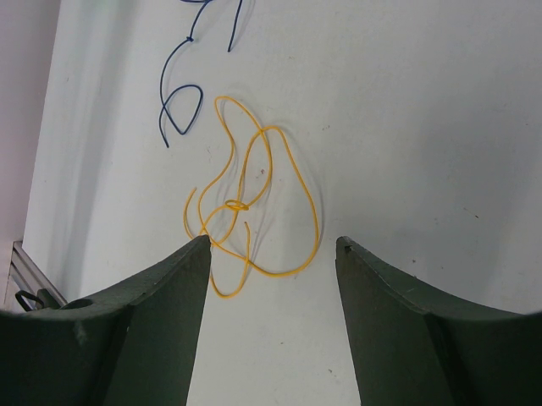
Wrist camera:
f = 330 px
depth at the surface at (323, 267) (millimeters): 216
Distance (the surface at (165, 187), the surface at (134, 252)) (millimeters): 90
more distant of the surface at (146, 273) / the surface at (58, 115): surface at (58, 115)
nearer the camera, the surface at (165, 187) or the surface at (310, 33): surface at (310, 33)
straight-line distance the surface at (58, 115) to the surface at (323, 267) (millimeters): 572
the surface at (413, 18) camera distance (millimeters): 190
